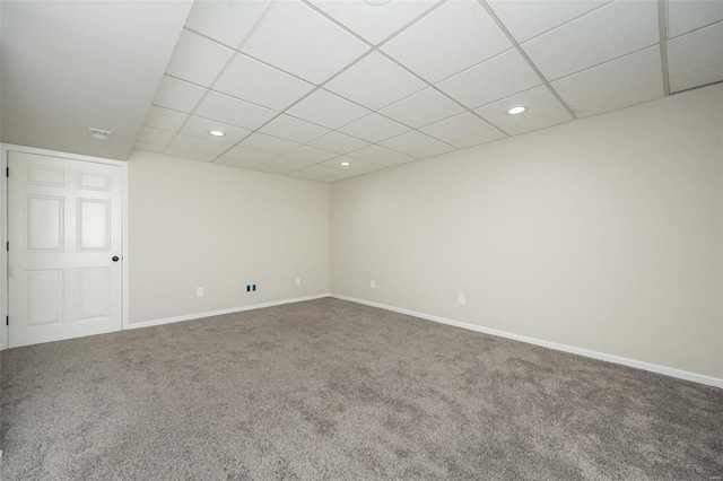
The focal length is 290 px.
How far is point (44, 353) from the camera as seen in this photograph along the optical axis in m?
3.07

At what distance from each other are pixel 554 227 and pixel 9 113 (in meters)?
5.25

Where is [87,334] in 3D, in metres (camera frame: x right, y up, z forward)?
(-3.44, -1.18, 3.67)

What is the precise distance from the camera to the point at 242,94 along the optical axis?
2.51m

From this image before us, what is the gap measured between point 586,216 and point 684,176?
0.75 m

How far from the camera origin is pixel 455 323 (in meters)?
4.14

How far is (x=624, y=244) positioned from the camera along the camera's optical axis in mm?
2850

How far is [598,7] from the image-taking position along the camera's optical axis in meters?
1.63

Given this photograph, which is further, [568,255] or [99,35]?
[568,255]

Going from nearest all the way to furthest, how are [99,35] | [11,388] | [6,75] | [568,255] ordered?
[99,35] → [6,75] → [11,388] → [568,255]

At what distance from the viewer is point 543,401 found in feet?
7.25

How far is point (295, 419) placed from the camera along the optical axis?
1.98 m

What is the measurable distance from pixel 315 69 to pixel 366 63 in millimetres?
381

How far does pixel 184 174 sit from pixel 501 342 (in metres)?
4.94

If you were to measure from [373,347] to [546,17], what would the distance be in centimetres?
313

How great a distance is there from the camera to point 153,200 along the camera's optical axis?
415 cm

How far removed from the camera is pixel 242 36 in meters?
1.82

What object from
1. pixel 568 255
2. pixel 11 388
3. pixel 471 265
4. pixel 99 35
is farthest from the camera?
pixel 471 265

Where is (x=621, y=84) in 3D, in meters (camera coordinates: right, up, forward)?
(2.14, 1.28, 2.40)

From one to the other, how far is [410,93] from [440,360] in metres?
2.55

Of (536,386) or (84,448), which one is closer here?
(84,448)

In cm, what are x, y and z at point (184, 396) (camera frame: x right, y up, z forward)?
(-136, -120, 225)
